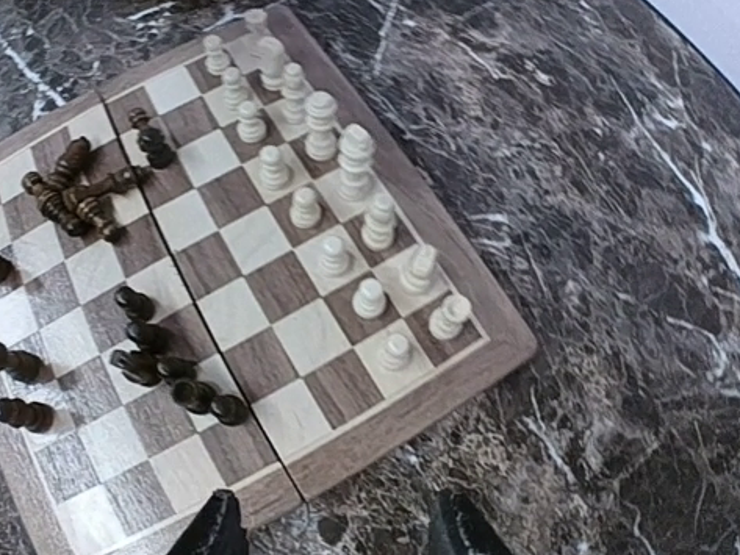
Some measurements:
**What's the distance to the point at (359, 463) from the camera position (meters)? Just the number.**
0.248

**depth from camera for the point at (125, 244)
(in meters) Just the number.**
0.276

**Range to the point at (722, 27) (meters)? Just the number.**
0.387

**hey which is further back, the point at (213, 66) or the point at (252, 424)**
point at (213, 66)

